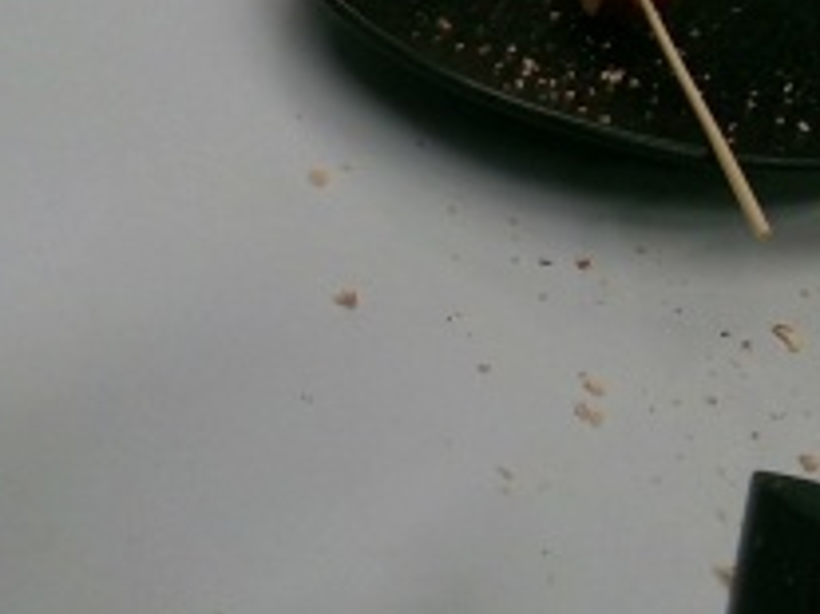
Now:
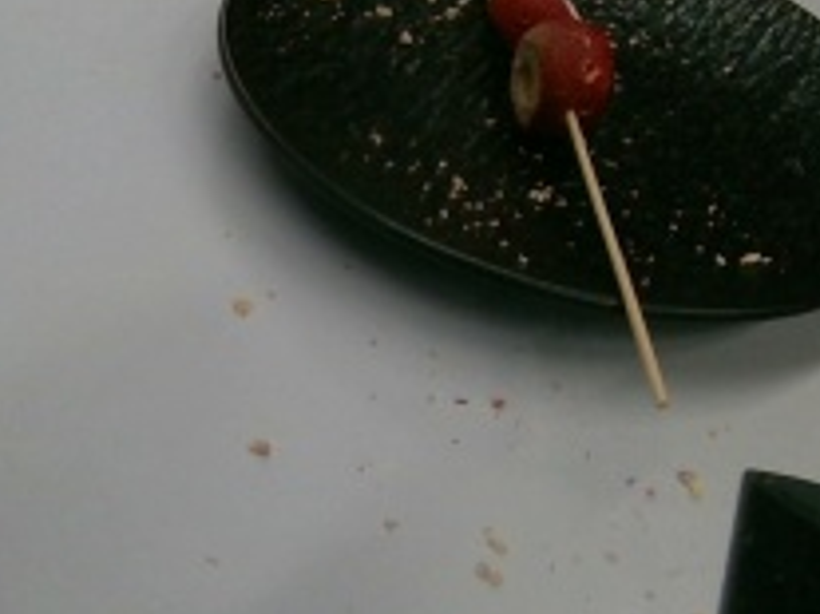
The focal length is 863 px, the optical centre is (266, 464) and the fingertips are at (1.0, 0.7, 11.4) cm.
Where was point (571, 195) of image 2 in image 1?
[642, 76]
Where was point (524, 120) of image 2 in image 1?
[591, 7]
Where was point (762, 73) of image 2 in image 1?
out of view
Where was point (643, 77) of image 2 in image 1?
out of view
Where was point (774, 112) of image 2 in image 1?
out of view
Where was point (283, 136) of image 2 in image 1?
[357, 10]
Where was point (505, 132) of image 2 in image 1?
[571, 23]
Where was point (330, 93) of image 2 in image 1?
out of view
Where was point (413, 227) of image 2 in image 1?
[492, 87]
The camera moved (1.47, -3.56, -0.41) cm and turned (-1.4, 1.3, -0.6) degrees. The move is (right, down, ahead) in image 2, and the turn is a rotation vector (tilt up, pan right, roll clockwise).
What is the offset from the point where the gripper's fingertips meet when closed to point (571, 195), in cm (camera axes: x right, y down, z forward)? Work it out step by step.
In image 1: (642, 76)
Lens distortion: small
With the camera's turn undone = (642, 76) rotated by (1.4, -1.3, 0.6) degrees = (627, 58)
Disparity in y = 58 − 195 = -137 px
Pixels from centre = 58 − 464 = -406 px
Depth = (focal length × move down − pixels from centre × move ahead) / disparity = (863 × (-3.56) − (-406) × (-0.41)) / (-137) = (-3072.28 − 166.46) / (-137) = -3238.74 / (-137) = 23.6 cm
Right of the camera = (x − centre x) × depth / focal length = (571 − 266) × 23.6 / 863 = 8.3 cm
Down from the camera = (y − centre y) × depth / focal length = (195 − 464) × 23.6 / 863 = -7.4 cm
From the fingertips = (right, down, depth) − fingertips = (8.3, -7.4, 23.6) − (1.0, 0.7, 11.4) = (7.3, -8.1, 12.2) cm
Between the fingers? no
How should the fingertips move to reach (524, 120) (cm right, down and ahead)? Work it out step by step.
In image 1: (591, 7)
Lens distortion: small
With the camera's turn undone = (591, 7) rotated by (1.4, -1.3, 0.6) degrees = (578, -13)
Disparity in y = -13 − 120 = -133 px
Pixels from centre = -13 − 464 = -477 px
Depth = (focal length × move down − pixels from centre × move ahead) / disparity = (863 × (-3.56) − (-477) × (-0.41)) / (-133) = (-3072.28 − 195.57) / (-133) = -3267.85 / (-133) = 24.6 cm
Right of the camera = (x − centre x) × depth / focal length = (524 − 266) × 24.6 / 863 = 7.4 cm
Down from the camera = (y − centre y) × depth / focal length = (120 − 464) × 24.6 / 863 = -9.8 cm
From the fingertips = (right, down, depth) − fingertips = (7.4, -9.8, 24.6) − (1.0, 0.7, 11.4) = (6.4, -10.5, 13.2) cm
Between the fingers? no
